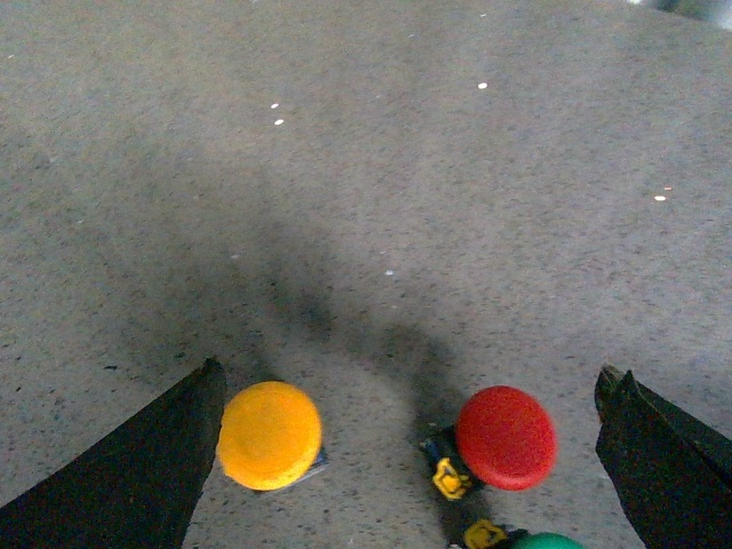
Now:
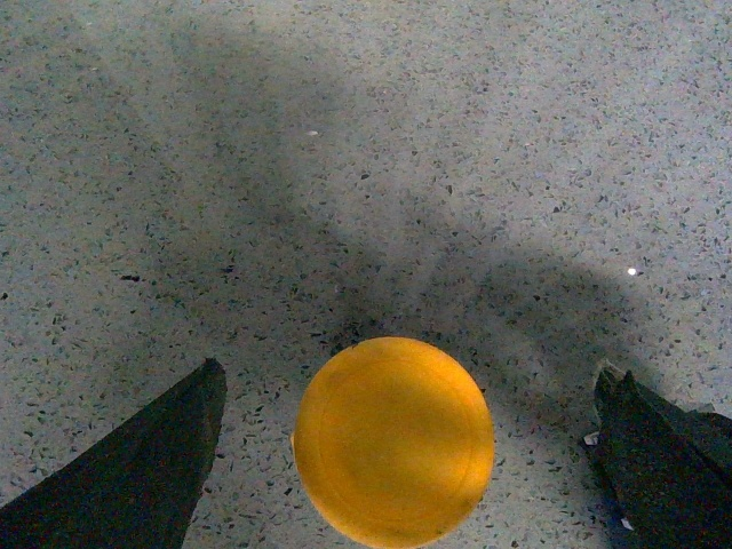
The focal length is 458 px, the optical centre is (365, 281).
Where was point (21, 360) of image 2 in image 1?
[32, 433]
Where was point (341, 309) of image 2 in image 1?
[258, 375]
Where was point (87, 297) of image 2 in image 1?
[79, 384]
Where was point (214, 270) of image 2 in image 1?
[171, 356]
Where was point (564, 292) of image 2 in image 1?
[409, 350]
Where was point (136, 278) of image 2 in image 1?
[115, 367]
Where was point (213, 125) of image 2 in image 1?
[166, 255]
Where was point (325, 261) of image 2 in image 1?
[247, 343]
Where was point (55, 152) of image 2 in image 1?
[51, 283]
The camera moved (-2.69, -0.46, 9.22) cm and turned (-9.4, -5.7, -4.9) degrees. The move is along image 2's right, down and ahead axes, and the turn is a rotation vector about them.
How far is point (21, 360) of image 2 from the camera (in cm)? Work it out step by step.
In image 1: (32, 433)
Lens distortion: small
Corrected for the turn = (32, 433) rotated by (9.4, 5.7, 4.9) degrees = (99, 322)
Disparity in x = 99 - 21 = 78 px
Pixels from centre = 99 - 365 = -266 px
Depth = (focal length * move right - pixels from centre * move ahead) / disparity = (458 * (-2.69) - (-266) * 9.22) / 78 = (-1232.02 - (-2452.52)) / 78 = 1220.5 / 78 = 15.6 cm
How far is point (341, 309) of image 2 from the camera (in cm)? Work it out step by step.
In image 1: (258, 375)
Lens distortion: small
Corrected for the turn = (258, 375) rotated by (9.4, 5.7, 4.9) degrees = (302, 290)
Disparity in x = 302 - 341 = -39 px
Pixels from centre = 302 - 365 = -63 px
Depth = (focal length * move right - pixels from centre * move ahead) / disparity = (458 * (-2.69) - (-63) * 9.22) / (-39) = (-1232.02 - (-580.86)) / (-39) = -651.16 / (-39) = 16.7 cm
